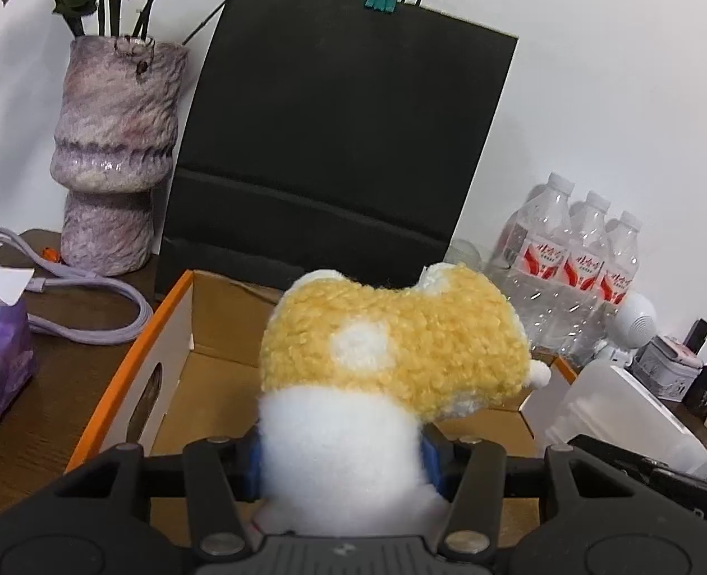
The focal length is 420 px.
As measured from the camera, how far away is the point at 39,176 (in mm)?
428

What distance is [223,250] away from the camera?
36.7 centimetres

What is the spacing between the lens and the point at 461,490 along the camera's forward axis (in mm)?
76

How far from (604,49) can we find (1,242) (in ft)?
2.458

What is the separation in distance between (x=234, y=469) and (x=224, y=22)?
34.2cm

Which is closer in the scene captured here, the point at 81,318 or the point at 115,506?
the point at 115,506

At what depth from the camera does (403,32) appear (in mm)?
312

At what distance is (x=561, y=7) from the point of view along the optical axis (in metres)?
0.376

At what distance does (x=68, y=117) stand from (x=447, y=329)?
0.379m

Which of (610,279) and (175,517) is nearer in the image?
(175,517)

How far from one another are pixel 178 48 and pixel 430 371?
14.40 inches

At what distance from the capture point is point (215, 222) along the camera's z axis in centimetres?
35.6

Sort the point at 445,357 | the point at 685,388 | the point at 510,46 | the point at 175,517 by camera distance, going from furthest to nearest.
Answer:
the point at 685,388
the point at 510,46
the point at 175,517
the point at 445,357

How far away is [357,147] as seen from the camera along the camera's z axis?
343 mm

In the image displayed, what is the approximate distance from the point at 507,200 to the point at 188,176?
36.1 centimetres

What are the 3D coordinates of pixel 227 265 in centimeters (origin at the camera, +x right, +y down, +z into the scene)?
(-11.4, -2.1, 37.0)

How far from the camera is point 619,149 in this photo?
1.480ft

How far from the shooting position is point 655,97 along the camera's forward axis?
0.418 meters

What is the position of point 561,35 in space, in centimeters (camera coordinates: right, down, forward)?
(24.9, -30.7, 39.3)

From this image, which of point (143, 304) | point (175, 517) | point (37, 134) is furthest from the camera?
point (37, 134)

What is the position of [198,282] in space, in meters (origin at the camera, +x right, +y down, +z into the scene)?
(-0.114, -0.005, 0.297)

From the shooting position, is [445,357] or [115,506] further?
[445,357]

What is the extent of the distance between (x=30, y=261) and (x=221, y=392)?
0.941 feet
